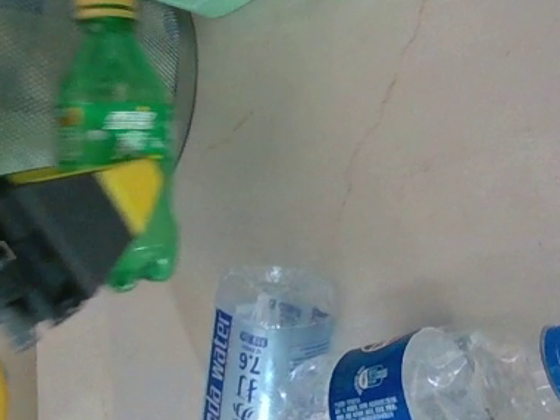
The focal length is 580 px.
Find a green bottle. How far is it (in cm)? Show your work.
Pixel: (116, 106)
Endpoints: (60, 136), (173, 132)
Size in pixels = sqrt((173 - 60)^2 + (136 - 132)^2) = 113 px
Physical size ≈ 5.6 cm
Depth = focal length * physical size / size in pixels = 580 * 5.6 / 113 = 28.7 cm
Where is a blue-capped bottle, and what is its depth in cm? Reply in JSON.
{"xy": [429, 400], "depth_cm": 21.7}
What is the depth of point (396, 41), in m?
0.309
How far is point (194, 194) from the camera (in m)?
0.453
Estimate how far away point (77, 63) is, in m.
0.297
